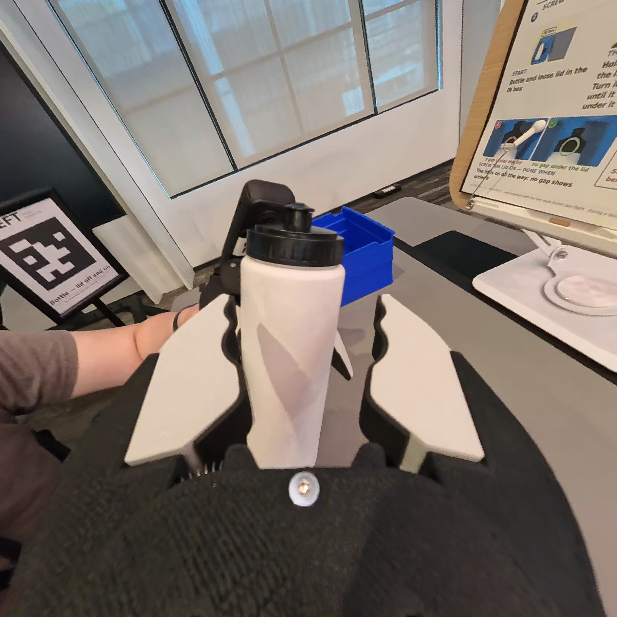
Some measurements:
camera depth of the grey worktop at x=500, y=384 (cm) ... 28.9
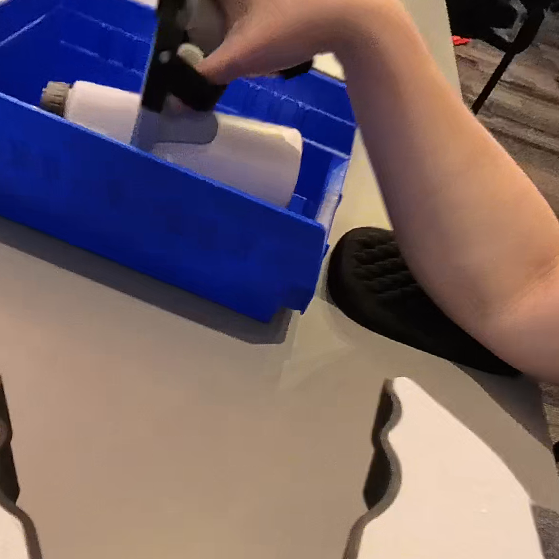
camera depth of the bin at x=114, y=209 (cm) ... 37.4
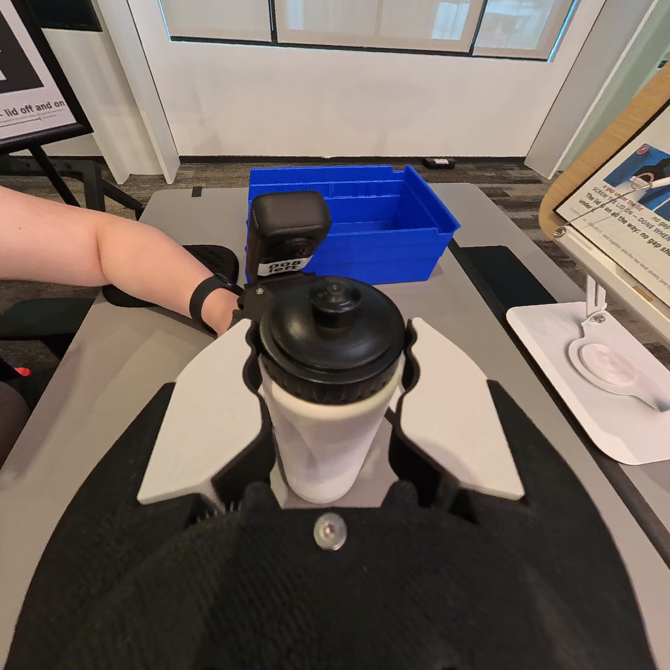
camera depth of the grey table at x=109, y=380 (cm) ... 32.4
